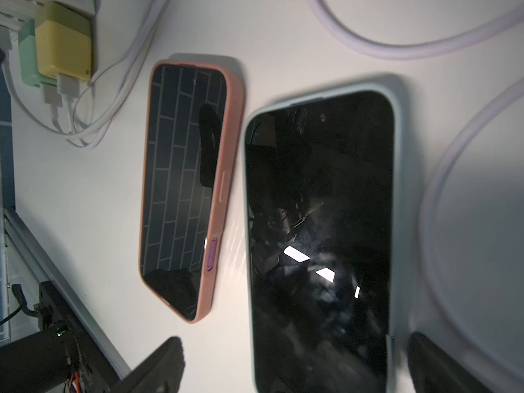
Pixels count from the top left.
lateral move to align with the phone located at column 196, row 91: 5.2 cm left
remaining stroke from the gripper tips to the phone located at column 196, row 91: 7.6 cm
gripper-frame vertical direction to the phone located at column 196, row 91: up
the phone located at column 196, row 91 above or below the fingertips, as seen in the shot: above
